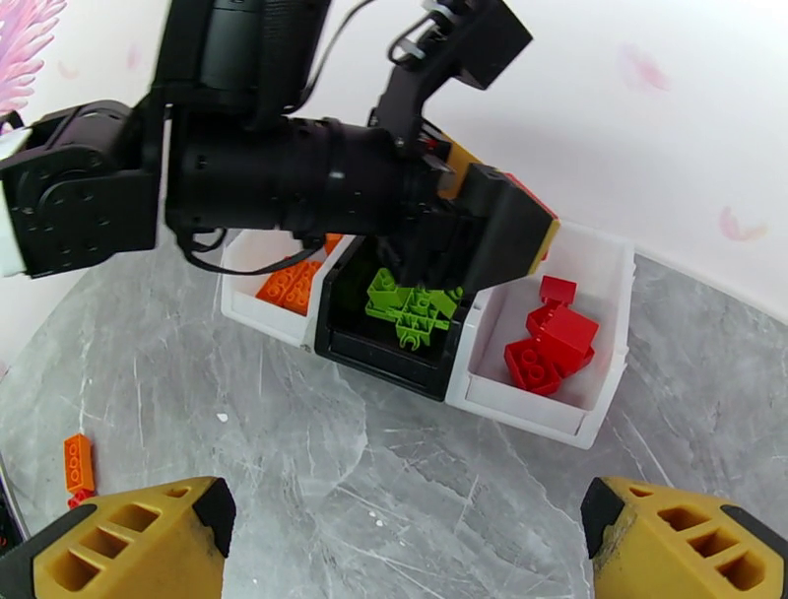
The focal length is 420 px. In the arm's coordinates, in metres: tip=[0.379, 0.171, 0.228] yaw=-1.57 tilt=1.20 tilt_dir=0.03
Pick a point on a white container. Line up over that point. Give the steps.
White container: at (586, 256)
Spot straight below the gripper: (431, 568)
Error right in the picture ~ 0.157 m
Error up in the picture ~ 0.247 m
Picture right, in the arm's axes = (cos(yaw), sin(yaw)) = (cos(-1.57), sin(-1.57)) = (0.001, -1.000)
Picture up, in the arm's axes = (-sin(yaw), cos(yaw)) = (1.000, 0.001)
Move = error right * picture right + error up * picture up = 0.157 * (0.001, -1.000) + 0.247 * (1.000, 0.001) = (0.247, -0.157) m
Goal = tip + move = (0.379, 0.171) + (0.247, -0.157) = (0.626, 0.014) m
Distance to move = sqrt(0.247**2 + (-0.157)**2) = 0.293 m
Lined up before the move (within 0.02 m)? 0.293 >= 0.02, so no
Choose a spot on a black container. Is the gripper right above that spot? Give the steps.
Black container: at (362, 342)
Spot straight below the gripper: (431, 568)
Error right in the picture ~ -0.049 m
Error up in the picture ~ 0.174 m
Picture right, in the arm's axes = (cos(yaw), sin(yaw)) = (cos(-1.57), sin(-1.57)) = (0.001, -1.000)
Picture up, in the arm's axes = (-sin(yaw), cos(yaw)) = (1.000, 0.001)
Move = error right * picture right + error up * picture up = -0.049 * (0.001, -1.000) + 0.174 * (1.000, 0.001) = (0.174, 0.049) m
Goal = tip + move = (0.379, 0.171) + (0.174, 0.049) = (0.553, 0.220) m
Distance to move = sqrt(0.174**2 + 0.049**2) = 0.181 m
Lined up (within 0.02 m)? 0.181 >= 0.02, so no
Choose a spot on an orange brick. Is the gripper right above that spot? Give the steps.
Orange brick: at (75, 445)
Spot straight below the gripper: (431, 568)
Error right in the picture ~ -0.375 m
Error up in the picture ~ 0.067 m
Picture right, in the arm's axes = (cos(yaw), sin(yaw)) = (cos(-1.57), sin(-1.57)) = (0.001, -1.000)
Picture up, in the arm's axes = (-sin(yaw), cos(yaw)) = (1.000, 0.001)
Move = error right * picture right + error up * picture up = -0.375 * (0.001, -1.000) + 0.067 * (1.000, 0.001) = (0.067, 0.375) m
Goal = tip + move = (0.379, 0.171) + (0.067, 0.375) = (0.446, 0.546) m
Distance to move = sqrt(0.067**2 + 0.375**2) = 0.381 m
Lined up (within 0.02 m)? 0.381 >= 0.02, so no
